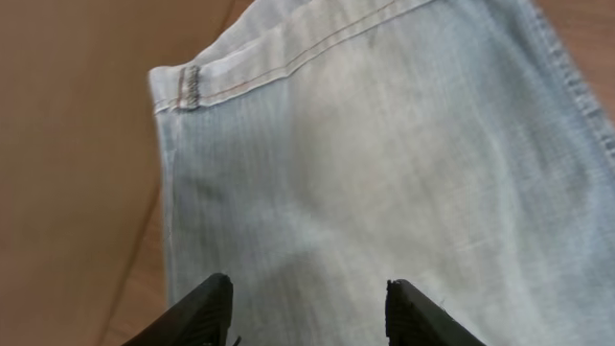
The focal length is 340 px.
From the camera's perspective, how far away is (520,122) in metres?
0.288

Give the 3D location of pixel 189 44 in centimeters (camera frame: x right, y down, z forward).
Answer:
(-13.0, -14.2, 37.5)

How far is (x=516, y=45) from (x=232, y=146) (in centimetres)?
28.6

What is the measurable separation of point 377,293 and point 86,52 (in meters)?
0.328

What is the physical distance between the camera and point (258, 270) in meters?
0.312

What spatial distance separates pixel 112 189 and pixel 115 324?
0.132m

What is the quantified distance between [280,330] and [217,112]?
0.714ft

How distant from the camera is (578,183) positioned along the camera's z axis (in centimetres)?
28.1

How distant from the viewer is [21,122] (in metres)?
0.268

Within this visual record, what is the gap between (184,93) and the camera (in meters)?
0.355

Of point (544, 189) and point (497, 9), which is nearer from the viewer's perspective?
point (544, 189)

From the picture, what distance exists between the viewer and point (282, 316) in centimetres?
30.1

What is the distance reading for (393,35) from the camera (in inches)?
12.91

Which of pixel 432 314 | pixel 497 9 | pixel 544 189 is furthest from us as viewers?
pixel 497 9

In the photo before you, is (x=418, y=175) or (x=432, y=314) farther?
(x=418, y=175)

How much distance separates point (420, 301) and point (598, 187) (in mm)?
300

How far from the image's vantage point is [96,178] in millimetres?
331

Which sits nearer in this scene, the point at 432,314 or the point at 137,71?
the point at 432,314

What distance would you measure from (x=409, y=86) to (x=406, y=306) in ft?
0.896

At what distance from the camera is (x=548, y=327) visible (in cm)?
25.2

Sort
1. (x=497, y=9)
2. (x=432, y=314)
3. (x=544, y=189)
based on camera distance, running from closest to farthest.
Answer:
(x=432, y=314) < (x=544, y=189) < (x=497, y=9)

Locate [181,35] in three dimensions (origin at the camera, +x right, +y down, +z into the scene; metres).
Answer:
(-0.136, -0.149, 0.366)

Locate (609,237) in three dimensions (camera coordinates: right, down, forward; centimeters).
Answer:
(24.7, 5.3, 27.1)
